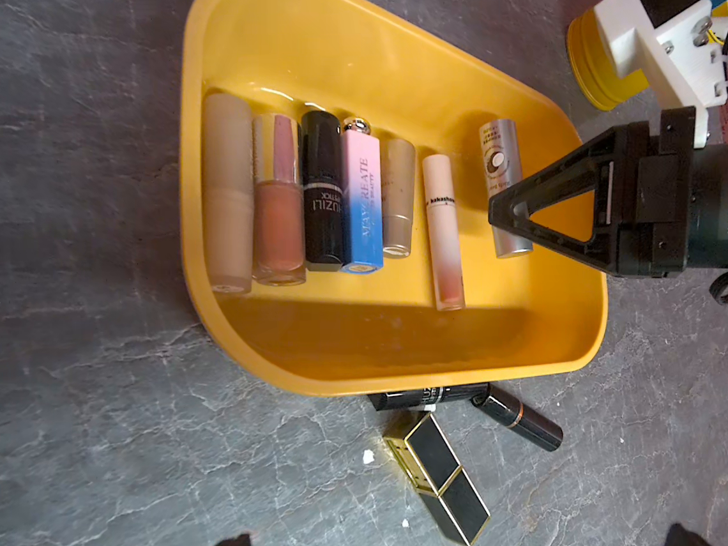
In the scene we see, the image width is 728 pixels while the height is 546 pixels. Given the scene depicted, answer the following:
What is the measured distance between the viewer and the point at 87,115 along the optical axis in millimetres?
216

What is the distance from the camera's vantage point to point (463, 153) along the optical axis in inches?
12.00

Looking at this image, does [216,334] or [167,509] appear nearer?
[216,334]

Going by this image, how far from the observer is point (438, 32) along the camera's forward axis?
32.9 cm

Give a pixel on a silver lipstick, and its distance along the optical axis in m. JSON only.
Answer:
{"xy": [500, 159], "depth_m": 0.250}

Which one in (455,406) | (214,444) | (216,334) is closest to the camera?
(216,334)

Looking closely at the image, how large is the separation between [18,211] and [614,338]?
41.0 centimetres

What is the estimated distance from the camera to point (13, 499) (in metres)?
0.18

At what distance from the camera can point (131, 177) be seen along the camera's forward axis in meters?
0.22

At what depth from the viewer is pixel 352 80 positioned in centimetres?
24.6

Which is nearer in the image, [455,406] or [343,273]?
[343,273]

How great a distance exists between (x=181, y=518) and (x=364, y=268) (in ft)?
0.44

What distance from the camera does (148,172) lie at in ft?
0.72

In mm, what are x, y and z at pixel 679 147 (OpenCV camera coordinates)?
(131, -50, 160)

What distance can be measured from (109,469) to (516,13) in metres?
0.42

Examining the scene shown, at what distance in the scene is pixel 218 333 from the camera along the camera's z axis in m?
0.15

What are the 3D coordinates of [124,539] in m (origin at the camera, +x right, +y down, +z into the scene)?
(-0.091, 0.099, 0.186)

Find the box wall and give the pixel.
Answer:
(425, 361)

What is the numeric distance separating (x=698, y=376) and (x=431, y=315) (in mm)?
401
